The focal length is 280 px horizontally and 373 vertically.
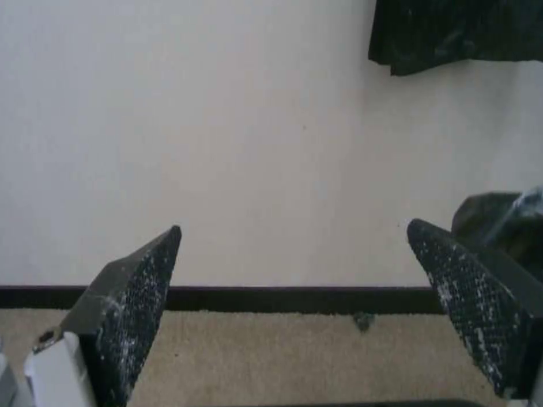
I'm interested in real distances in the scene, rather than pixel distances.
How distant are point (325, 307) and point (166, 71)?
1.650ft

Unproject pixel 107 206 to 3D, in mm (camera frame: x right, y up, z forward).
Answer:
(-363, -5, 617)

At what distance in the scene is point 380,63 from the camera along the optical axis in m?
0.459

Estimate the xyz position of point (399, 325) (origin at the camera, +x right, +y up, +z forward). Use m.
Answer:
(0.284, -0.205, 0.622)

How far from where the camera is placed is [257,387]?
0.533 m

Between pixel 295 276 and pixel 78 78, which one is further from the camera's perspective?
pixel 295 276

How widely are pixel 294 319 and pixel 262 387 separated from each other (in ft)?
0.499

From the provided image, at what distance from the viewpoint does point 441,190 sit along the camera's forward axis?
1.827 feet

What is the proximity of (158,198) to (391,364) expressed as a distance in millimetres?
544

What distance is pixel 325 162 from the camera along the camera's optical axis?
0.556 meters

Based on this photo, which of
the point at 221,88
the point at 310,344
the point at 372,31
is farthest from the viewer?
the point at 310,344

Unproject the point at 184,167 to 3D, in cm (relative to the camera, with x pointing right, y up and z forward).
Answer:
(-17.8, 5.5, 57.5)

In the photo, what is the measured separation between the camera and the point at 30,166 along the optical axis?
58.5 cm

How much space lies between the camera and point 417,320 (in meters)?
0.628

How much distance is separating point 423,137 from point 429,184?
0.252ft

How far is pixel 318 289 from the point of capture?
64.9cm

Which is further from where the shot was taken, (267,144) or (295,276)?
(295,276)

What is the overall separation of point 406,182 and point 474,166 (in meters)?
0.126

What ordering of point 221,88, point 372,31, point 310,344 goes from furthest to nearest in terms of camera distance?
point 310,344 → point 221,88 → point 372,31

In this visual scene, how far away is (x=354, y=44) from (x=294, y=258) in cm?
34.7

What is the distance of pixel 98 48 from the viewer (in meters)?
0.495

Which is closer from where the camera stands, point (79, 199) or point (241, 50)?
point (241, 50)

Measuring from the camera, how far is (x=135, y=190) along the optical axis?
60.1 cm
